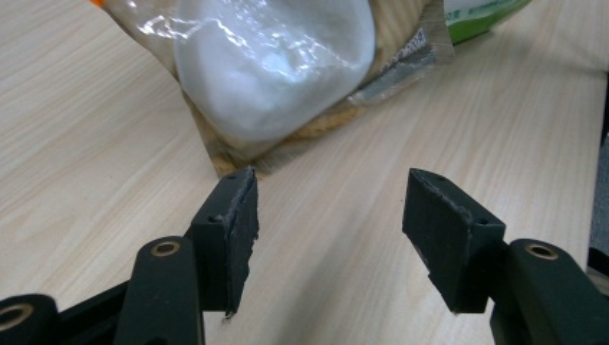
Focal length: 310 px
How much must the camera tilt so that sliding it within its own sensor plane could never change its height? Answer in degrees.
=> 32
